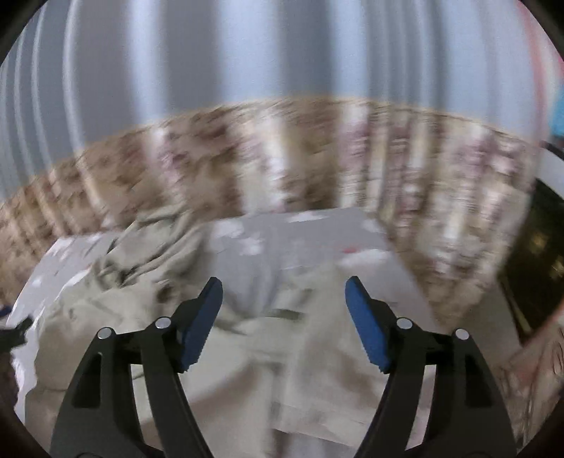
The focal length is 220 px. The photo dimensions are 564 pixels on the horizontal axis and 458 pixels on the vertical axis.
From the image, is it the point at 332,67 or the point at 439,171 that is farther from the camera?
the point at 439,171

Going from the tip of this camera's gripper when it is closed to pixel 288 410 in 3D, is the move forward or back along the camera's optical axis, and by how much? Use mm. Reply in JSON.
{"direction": "forward", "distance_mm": 38}

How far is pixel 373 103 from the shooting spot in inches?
14.67

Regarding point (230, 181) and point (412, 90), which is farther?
point (230, 181)

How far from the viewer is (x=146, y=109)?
0.402 m

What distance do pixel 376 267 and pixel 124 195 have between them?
2.099ft

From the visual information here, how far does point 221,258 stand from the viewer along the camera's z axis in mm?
369

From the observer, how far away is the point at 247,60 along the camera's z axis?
358mm

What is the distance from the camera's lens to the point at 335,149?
52.3 centimetres

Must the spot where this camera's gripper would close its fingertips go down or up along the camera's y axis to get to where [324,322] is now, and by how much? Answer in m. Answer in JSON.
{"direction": "down", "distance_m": 0.088}

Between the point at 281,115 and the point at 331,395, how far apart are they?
476 mm

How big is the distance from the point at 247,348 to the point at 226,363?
0.034m

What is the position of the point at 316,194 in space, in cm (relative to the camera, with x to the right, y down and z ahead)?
(9.0, -8.6, 58.0)

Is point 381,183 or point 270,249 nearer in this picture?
point 270,249

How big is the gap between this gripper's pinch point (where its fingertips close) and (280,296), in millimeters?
179

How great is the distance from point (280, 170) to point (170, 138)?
10.67 inches

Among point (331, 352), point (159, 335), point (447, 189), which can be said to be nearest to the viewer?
point (159, 335)

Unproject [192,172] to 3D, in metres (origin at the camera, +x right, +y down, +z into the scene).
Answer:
(-0.221, -0.130, 0.490)

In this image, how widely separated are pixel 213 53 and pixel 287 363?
0.592 meters

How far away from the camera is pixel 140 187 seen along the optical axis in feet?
1.727

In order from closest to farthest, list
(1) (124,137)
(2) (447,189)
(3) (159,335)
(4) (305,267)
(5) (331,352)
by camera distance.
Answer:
(3) (159,335) < (5) (331,352) < (4) (305,267) < (1) (124,137) < (2) (447,189)

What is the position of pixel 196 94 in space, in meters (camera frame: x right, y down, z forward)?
(-0.197, -0.300, 0.400)

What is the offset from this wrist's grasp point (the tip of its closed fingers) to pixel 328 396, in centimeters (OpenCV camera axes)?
(4.8, 14.7, 4.8)

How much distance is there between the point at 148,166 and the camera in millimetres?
521

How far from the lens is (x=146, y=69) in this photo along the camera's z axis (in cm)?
32.7

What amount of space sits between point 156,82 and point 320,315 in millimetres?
556

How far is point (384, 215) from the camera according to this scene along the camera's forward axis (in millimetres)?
558
